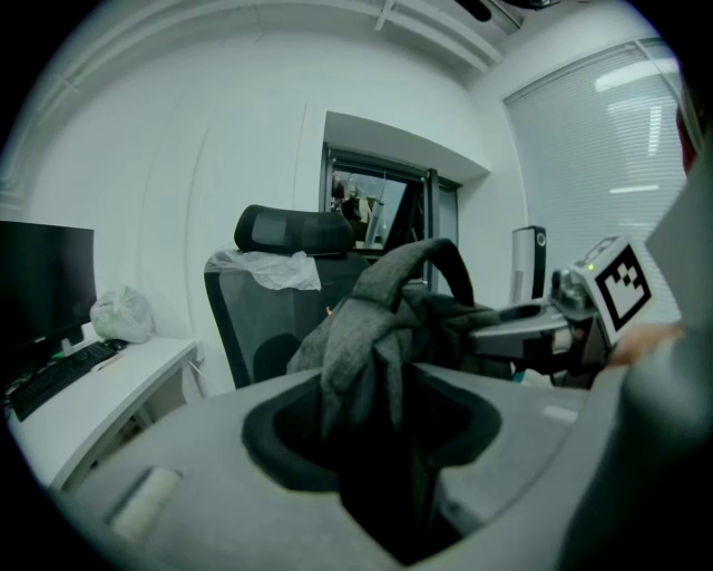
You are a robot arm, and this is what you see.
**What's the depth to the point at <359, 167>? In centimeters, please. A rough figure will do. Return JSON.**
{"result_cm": 90}

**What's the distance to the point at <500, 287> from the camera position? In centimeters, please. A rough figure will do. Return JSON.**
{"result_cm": 95}

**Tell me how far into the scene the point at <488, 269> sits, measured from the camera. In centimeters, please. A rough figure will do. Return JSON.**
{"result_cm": 104}

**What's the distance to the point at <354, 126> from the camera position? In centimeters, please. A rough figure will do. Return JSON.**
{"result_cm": 66}

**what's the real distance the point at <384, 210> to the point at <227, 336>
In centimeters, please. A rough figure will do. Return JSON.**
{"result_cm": 139}

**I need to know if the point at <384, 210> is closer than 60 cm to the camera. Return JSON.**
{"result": false}

